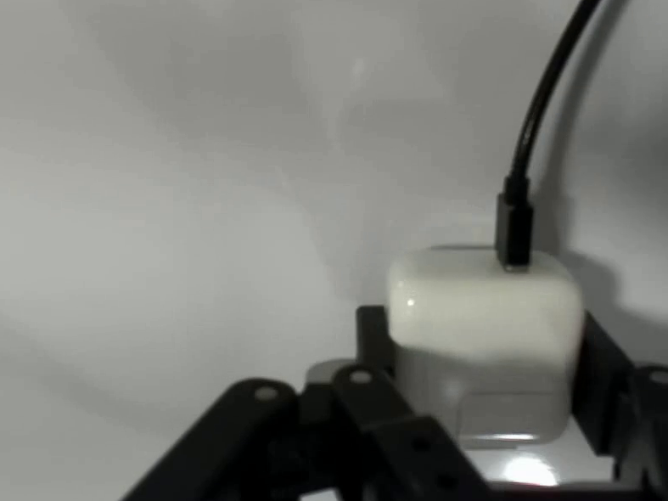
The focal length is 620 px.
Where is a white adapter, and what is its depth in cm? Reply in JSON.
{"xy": [485, 322], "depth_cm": 14.0}
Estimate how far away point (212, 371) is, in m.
0.20
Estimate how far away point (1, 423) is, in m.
0.21
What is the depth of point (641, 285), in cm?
18.2
